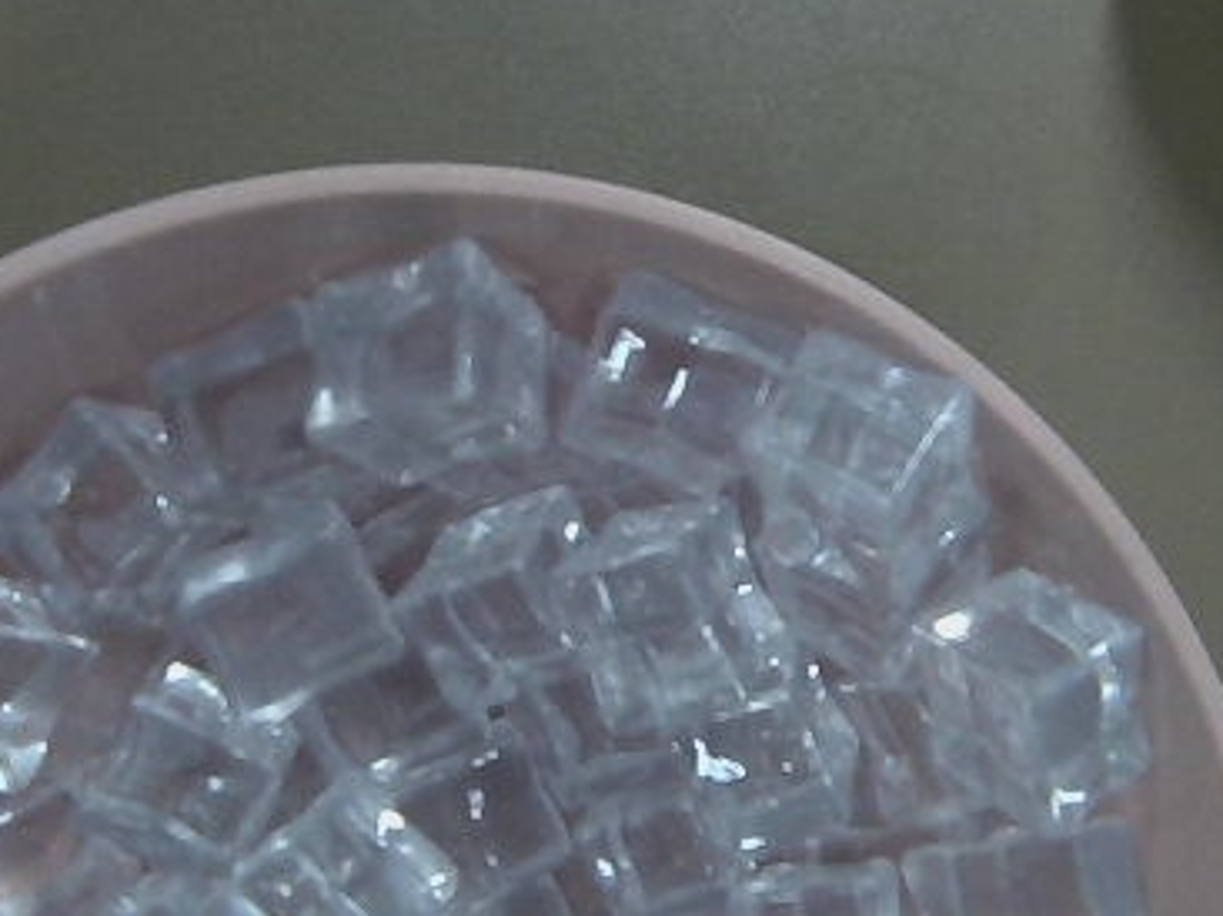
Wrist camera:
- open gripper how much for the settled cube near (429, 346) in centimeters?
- It's about 3.0 cm across.
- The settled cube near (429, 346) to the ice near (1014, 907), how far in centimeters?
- Just about 10.8 cm.
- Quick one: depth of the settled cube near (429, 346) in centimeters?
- The settled cube near (429, 346) sits about 18.7 cm away.
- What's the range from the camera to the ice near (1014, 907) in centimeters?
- That's 20.7 cm.
